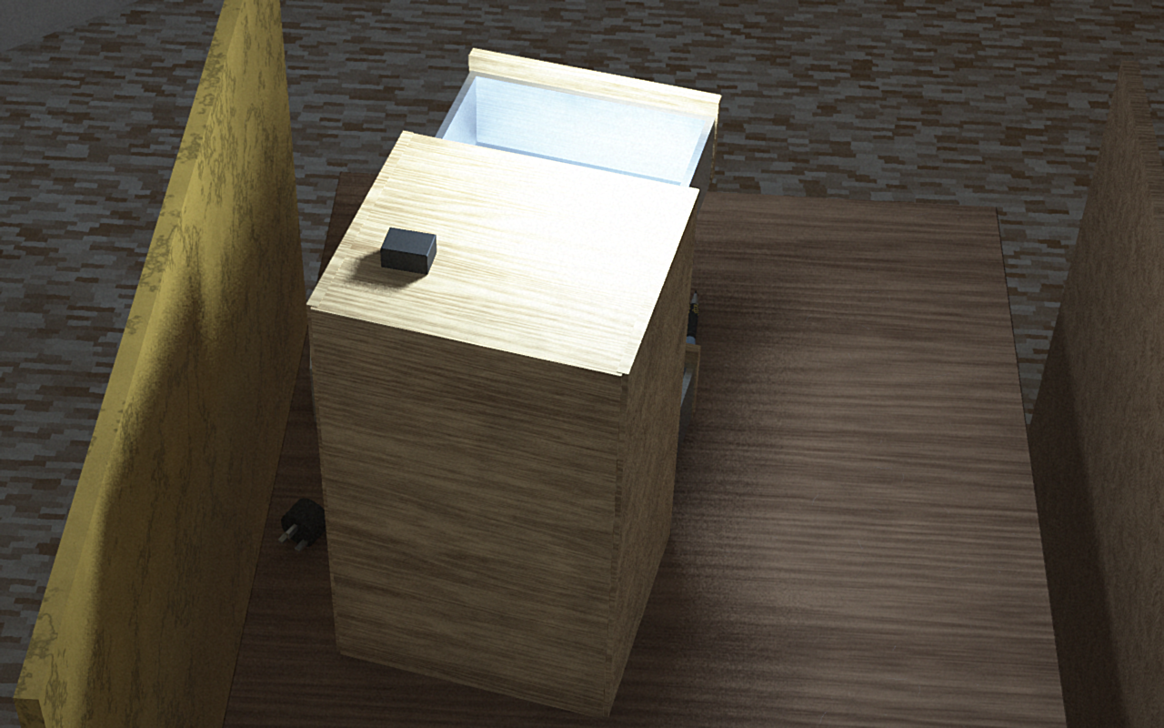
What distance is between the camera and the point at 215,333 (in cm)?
226.6

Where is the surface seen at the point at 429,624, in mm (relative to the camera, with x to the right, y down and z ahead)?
(-151, 258, 2082)

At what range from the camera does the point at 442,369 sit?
5.997 ft

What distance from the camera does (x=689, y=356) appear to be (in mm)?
2332

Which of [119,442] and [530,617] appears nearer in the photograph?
[119,442]

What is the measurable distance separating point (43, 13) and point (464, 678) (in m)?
2.69

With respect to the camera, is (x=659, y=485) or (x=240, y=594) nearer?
(x=659, y=485)

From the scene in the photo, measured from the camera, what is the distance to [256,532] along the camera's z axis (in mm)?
2596

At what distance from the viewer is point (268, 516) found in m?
2.29

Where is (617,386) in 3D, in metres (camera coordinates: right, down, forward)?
(0.030, 0.019, 1.782)

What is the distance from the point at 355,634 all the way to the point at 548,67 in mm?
602

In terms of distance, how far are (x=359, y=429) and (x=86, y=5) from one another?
280.0cm

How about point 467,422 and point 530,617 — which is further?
point 530,617

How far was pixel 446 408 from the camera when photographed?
1.86 m

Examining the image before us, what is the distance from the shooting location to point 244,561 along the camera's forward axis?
251.7 centimetres

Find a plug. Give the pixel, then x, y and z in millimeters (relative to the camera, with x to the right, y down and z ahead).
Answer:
[303,523], at (-295, 169, 2231)

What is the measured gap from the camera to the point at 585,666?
2.06 m

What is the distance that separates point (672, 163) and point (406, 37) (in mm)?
2430
